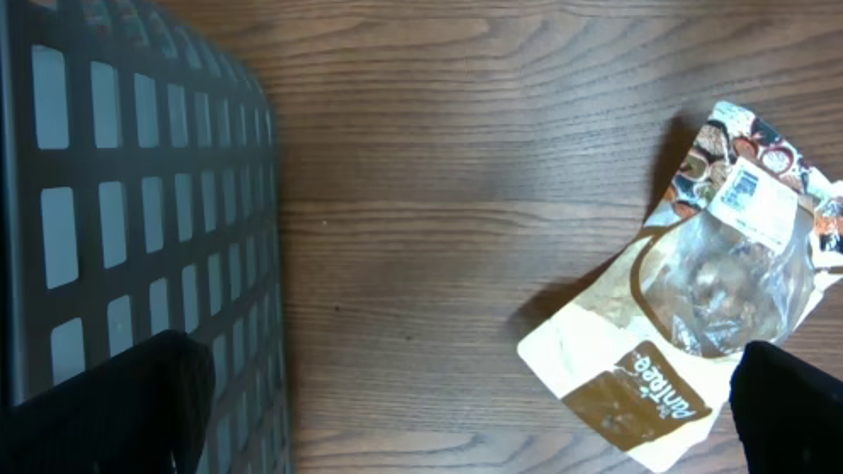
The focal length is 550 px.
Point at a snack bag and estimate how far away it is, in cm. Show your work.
Location: (723, 276)
Edges: (597, 429), (813, 167)
Size in pixels = sqrt((813 - 597)^2 + (429 - 167)^2) = 340 px
Actual size ≈ 20.9 cm
Depth = focal length * actual size / size in pixels = 550 * 20.9 / 340 = 33.8 cm
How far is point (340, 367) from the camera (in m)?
0.386
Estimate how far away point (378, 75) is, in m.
0.375
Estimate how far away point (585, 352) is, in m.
0.330
